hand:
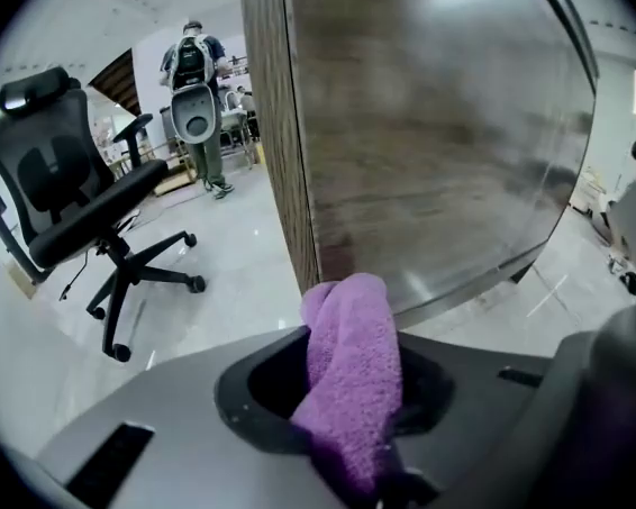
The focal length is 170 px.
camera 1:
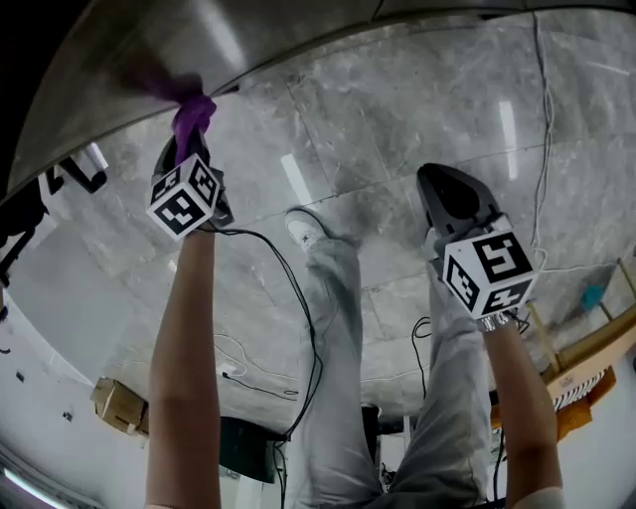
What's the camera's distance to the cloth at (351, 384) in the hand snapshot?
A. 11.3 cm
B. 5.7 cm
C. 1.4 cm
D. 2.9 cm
B
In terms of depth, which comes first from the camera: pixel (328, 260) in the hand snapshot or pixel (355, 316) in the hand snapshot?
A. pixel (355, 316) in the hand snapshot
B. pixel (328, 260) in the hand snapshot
A
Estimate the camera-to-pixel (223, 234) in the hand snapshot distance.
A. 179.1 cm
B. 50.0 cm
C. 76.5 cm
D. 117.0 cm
C
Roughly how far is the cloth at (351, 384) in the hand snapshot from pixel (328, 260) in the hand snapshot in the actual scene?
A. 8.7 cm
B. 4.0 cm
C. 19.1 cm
A
